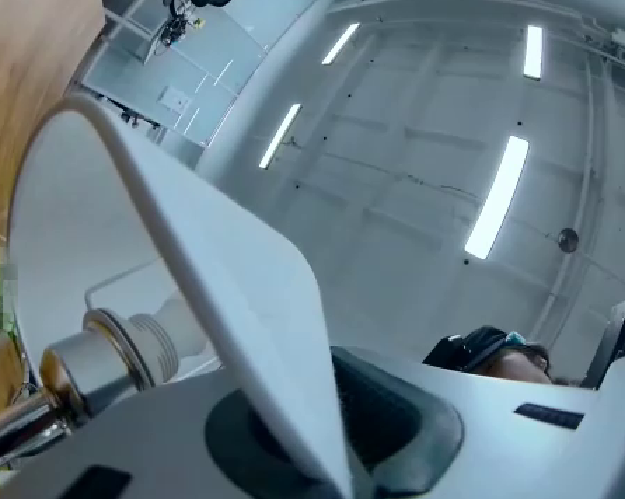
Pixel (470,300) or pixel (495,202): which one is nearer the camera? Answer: pixel (495,202)
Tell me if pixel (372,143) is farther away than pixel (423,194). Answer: Yes.
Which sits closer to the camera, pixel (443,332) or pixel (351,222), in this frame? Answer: pixel (443,332)
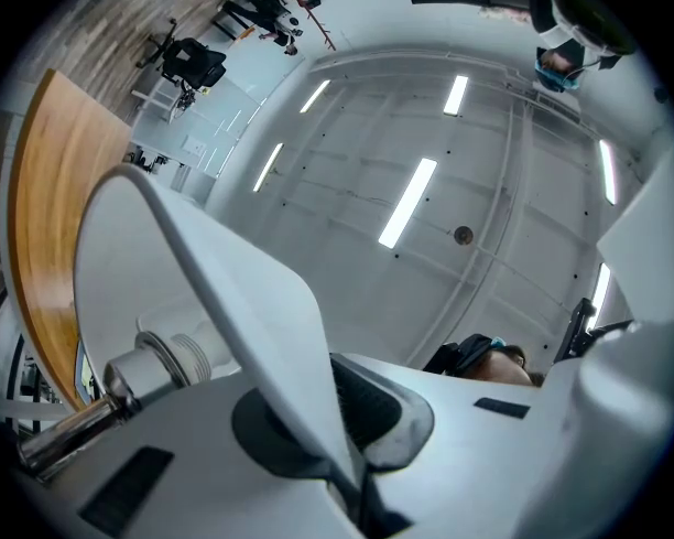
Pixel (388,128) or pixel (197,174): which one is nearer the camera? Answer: pixel (388,128)
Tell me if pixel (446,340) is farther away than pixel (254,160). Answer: No.
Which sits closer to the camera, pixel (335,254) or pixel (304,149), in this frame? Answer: pixel (335,254)
